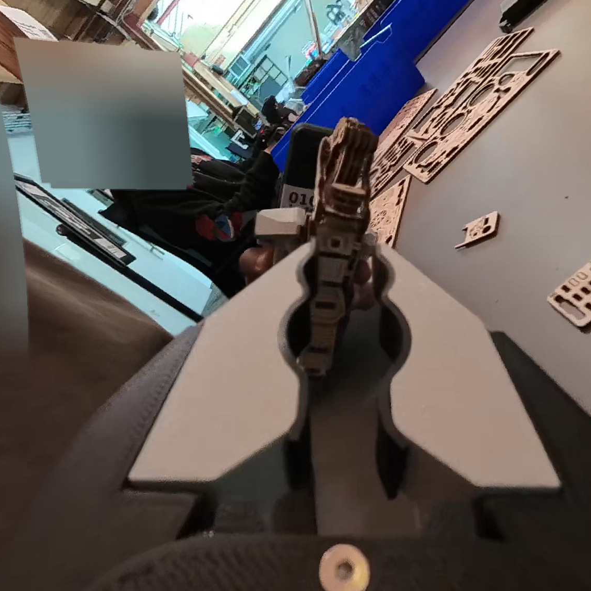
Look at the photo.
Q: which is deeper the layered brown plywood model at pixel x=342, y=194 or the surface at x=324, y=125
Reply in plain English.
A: The surface at x=324, y=125 is the more distant one.
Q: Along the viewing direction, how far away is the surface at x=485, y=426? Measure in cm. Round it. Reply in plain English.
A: 7 centimeters or so.
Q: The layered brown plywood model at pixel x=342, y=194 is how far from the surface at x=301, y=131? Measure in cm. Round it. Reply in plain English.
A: Estimated: 19 centimeters.
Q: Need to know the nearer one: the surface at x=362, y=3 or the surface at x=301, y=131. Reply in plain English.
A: I'd say the surface at x=301, y=131.
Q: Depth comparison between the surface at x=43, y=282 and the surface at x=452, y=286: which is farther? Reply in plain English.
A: Looks like the surface at x=43, y=282.
